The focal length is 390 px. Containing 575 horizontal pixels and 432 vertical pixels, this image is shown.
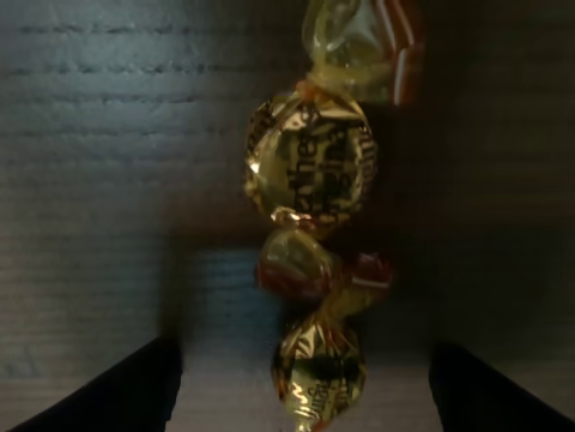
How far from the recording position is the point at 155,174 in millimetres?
76

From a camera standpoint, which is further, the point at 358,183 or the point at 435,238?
the point at 435,238

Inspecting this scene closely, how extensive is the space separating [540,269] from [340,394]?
5.2 cm

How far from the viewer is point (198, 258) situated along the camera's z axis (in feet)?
0.27

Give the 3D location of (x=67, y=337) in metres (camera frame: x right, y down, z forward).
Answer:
(-0.051, 0.028, 0.093)

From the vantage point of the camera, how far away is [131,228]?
8.1cm

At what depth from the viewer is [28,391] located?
10.1 cm

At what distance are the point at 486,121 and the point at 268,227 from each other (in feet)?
0.15

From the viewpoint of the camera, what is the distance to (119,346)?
94mm

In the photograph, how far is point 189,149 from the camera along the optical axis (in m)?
0.07

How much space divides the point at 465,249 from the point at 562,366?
0.05 m

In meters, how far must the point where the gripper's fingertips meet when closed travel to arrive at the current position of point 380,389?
0.02

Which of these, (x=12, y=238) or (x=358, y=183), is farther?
(x=12, y=238)

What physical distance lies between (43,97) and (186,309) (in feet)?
0.16

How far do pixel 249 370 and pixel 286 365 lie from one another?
0.02 m

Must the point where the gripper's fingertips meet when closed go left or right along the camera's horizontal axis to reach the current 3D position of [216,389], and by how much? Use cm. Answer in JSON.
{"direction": "left", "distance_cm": 2.4}

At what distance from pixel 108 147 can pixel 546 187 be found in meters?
0.09

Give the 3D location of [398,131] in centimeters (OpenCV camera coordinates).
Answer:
(2.0, -1.6, 7.1)

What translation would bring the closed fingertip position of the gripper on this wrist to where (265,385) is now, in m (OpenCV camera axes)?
(-0.011, 0.011, 0.000)

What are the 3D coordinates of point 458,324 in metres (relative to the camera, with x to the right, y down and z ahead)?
(0.041, 0.026, 0.090)

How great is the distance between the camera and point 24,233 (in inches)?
3.19

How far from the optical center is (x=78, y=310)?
0.09 meters

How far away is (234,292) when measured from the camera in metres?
0.09
